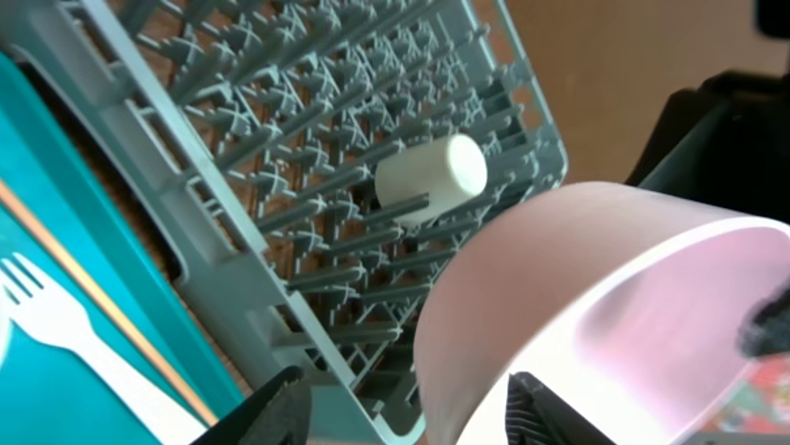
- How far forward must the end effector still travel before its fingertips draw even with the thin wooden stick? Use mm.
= 136
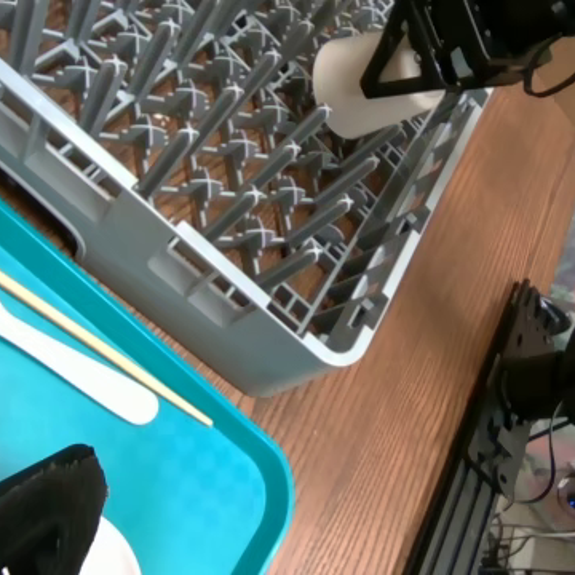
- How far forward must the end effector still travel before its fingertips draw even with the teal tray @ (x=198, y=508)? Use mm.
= 168
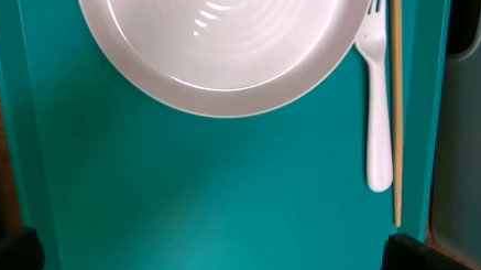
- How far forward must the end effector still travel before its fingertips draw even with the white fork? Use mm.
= 180
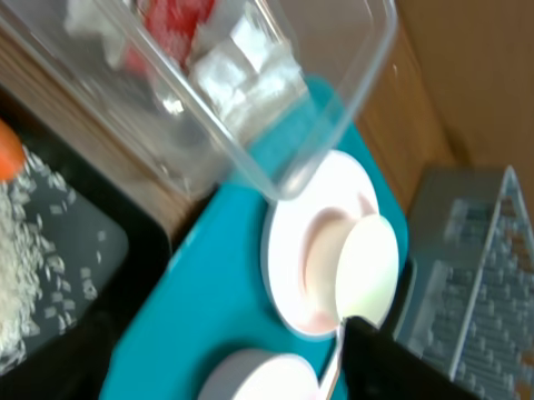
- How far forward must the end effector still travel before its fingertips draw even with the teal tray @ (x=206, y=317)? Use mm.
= 152
